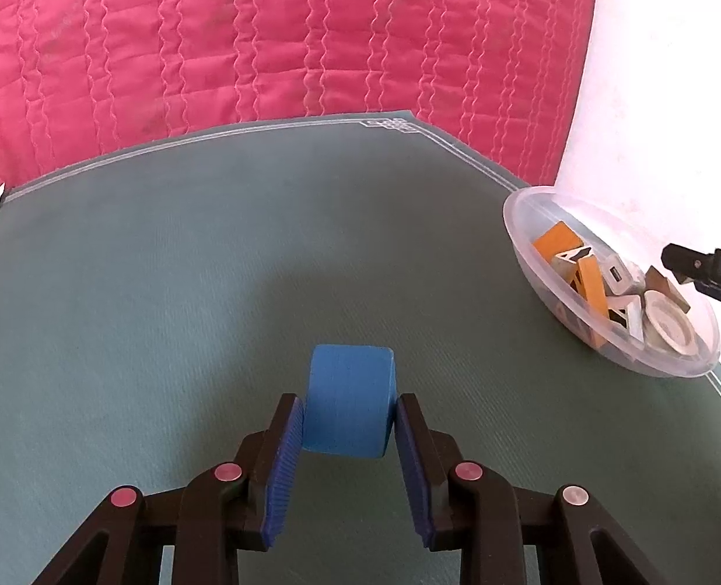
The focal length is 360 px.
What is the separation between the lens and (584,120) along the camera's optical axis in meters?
0.712

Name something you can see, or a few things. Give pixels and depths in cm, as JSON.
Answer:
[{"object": "green mat", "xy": [127, 319], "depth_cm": 18.1}]

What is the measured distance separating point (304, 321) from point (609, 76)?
93.1cm

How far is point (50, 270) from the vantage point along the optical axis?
0.667 ft

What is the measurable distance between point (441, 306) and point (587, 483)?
13.4 centimetres

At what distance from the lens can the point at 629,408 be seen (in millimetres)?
169

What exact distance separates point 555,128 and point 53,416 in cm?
97.4

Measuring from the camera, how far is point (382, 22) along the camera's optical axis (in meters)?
0.429

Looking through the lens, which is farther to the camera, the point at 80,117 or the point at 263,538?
the point at 80,117

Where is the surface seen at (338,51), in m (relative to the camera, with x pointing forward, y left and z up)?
(0.440, 0.030, 0.353)

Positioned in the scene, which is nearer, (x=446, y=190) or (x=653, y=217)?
(x=446, y=190)

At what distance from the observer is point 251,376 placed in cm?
16.6

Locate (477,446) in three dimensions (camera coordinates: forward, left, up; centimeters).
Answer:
(15.0, -5.5, -7.0)

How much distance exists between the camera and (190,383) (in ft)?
0.516

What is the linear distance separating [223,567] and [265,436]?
4.6cm

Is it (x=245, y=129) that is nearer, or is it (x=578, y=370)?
(x=578, y=370)

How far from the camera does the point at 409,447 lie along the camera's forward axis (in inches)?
3.57

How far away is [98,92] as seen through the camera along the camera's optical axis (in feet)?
1.041
